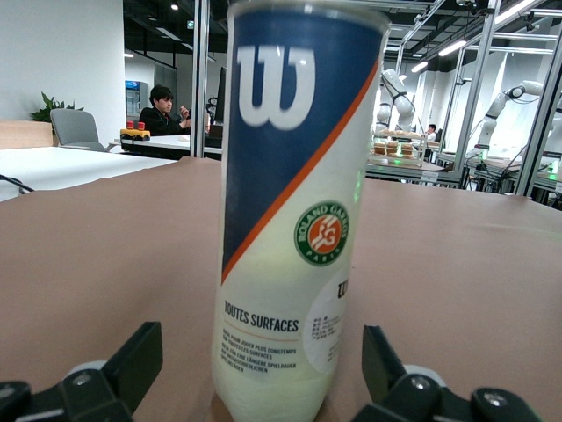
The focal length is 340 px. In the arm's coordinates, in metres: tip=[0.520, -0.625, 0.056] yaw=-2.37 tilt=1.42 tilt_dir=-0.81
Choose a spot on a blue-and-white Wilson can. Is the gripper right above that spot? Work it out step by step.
Blue-and-white Wilson can: pixel (305, 63)
Going straight down, the gripper lands at: (260, 364)
Error right in the picture: about 0.008 m
Error up in the picture: about -0.012 m (measured in the arm's xy plane; from this camera angle, the point appears above the landing spot)
Picture right, in the arm's axes = (cos(yaw), sin(yaw)) = (cos(-2.37), sin(-2.37)) = (-0.717, -0.697)
Picture up, in the arm's axes = (-sin(yaw), cos(yaw)) = (0.697, -0.717)
Move = error right * picture right + error up * picture up = 0.008 * (-0.717, -0.697) + (-0.012) * (0.697, -0.717) = (-0.014, 0.003) m
Goal = tip + move = (0.520, -0.625) + (-0.014, 0.003) = (0.506, -0.622) m
Length of the move = sqrt((-0.014)^2 + 0.003^2) = 0.014 m
Lined up (within 0.02 m)? 0.014 < 0.02, so yes
